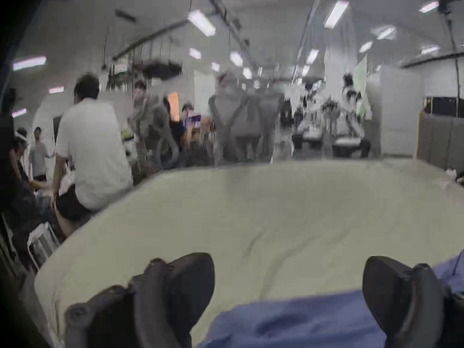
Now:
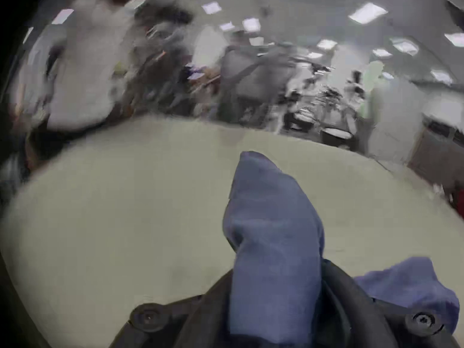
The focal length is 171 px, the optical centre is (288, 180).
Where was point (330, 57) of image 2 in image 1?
[323, 66]
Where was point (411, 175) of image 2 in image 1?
[421, 166]
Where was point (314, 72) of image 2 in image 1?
[309, 87]
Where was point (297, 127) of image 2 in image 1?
[308, 145]
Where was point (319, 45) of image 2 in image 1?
[307, 57]
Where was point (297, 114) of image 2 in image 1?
[304, 133]
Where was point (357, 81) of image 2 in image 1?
[349, 84]
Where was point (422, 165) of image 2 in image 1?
[433, 151]
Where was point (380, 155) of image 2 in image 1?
[393, 153]
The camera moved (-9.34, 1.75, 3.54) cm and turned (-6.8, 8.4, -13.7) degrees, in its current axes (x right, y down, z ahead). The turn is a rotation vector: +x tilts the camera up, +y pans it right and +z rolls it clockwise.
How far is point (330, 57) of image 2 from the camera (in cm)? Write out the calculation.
Match in image 1: (323, 66)
Lens distortion: too large to triangulate
Estimated depth ≈ 582.5 cm
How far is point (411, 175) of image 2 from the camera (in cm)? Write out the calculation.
Match in image 1: (421, 166)
Lens distortion: too large to triangulate
Estimated depth ≈ 96.5 cm
